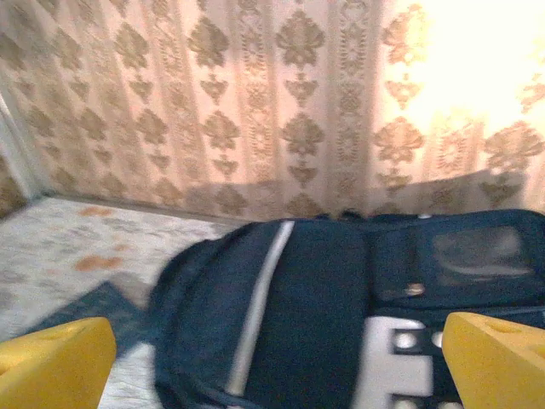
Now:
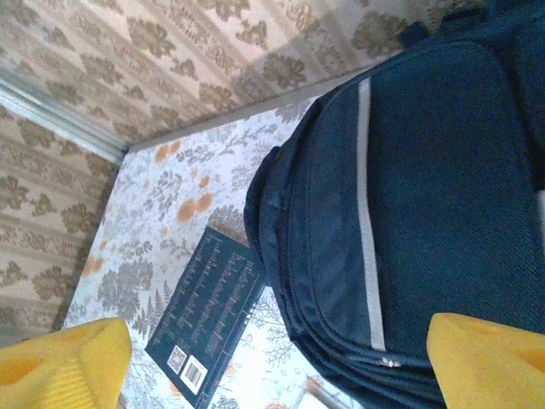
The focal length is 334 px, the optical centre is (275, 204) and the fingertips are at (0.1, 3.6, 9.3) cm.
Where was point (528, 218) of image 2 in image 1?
[357, 332]
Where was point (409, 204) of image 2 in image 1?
[293, 301]
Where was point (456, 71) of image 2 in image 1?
[341, 239]
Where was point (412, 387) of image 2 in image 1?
out of view
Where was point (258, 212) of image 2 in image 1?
[175, 274]
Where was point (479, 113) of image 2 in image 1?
[346, 266]
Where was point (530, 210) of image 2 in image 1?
[359, 328]
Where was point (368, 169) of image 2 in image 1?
[275, 271]
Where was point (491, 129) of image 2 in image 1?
[351, 276]
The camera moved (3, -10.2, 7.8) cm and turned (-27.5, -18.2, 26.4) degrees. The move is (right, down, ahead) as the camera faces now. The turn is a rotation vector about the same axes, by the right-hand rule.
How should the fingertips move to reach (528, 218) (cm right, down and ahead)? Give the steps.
Match in image 1: (357, 332)
Lens distortion: small
With the camera's turn undone = (357, 332) rotated by (27.5, 18.2, -26.4) degrees = (494, 94)
Parallax in y = 94 - 218 = -124 px
Pixels from centre = 94 - 204 = -110 px
Depth = (focal length * move down - pixels from centre * move ahead) / parallax = (334 * (-10.2) - (-110) * 7.8) / (-124) = (-3406.8 - (-858)) / (-124) = -2548.8 / (-124) = 20.6 cm
Right of the camera: about 15.9 cm
Down from the camera: about 0.9 cm
Offset = (right, down, depth) - fingertips = (15.9, 0.9, 20.6) - (0.1, 3.6, 9.3) = (15.8, -2.7, 11.3) cm
Is that point where the fingertips would close? no
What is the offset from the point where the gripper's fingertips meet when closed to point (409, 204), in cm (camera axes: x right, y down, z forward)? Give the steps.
Match in image 1: (293, 301)
Lens distortion: small
With the camera's turn undone = (293, 301) rotated by (27.5, 18.2, -26.4) degrees = (409, 97)
Parallax in y = 97 - 204 = -107 px
Pixels from centre = 97 - 204 = -107 px
Depth = (focal length * move down - pixels from centre * move ahead) / parallax = (334 * (-10.2) - (-107) * 7.8) / (-107) = (-3406.8 - (-834.6)) / (-107) = -2572.2 / (-107) = 24.0 cm
Right of the camera = (x - centre x) * depth / focal length = (409 - 275) * 24.0 / 334 = 9.6 cm
Down from the camera = (y - centre y) * depth / focal length = (204 - 204) * 24.0 / 334 = 0.0 cm
Offset = (right, down, depth) - fingertips = (9.6, 0.0, 24.0) - (0.1, 3.6, 9.3) = (9.5, -3.6, 14.7) cm
Is that point where the fingertips would close? no
